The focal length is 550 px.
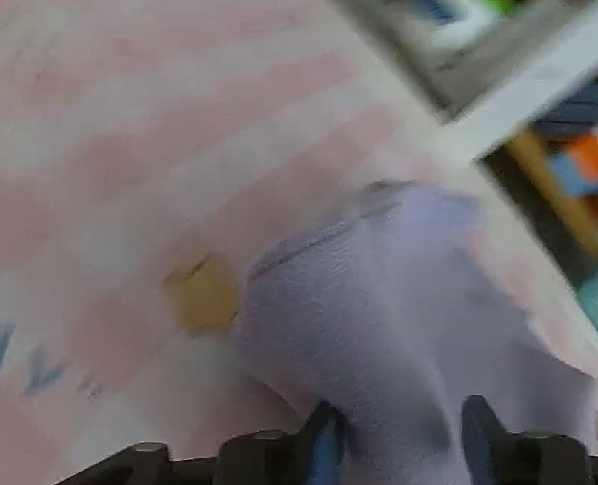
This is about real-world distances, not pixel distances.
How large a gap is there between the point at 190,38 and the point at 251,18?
75 millimetres

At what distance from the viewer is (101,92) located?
0.746 ft

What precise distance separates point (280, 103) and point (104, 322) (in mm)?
183

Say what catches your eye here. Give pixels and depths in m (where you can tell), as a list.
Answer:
- purple cloth (391, 314)
- pink checked tablecloth (35, 181): 0.184 m

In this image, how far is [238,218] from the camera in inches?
9.49

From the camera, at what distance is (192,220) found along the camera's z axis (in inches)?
8.78

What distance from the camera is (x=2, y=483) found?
0.125 meters

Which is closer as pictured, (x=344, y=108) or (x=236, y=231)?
(x=236, y=231)

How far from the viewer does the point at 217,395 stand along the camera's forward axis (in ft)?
0.609

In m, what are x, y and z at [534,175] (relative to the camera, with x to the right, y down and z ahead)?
(0.211, -0.063, 0.471)

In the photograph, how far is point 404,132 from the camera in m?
0.404

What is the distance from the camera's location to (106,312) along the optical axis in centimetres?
17.6

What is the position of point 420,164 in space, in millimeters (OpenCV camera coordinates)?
(86, -57, 391)

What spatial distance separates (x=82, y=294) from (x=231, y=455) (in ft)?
0.340

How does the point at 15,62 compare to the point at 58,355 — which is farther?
the point at 15,62

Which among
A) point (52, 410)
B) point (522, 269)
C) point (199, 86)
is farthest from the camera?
point (522, 269)

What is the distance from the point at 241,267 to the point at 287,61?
17.6cm

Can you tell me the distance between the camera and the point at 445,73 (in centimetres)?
51.8
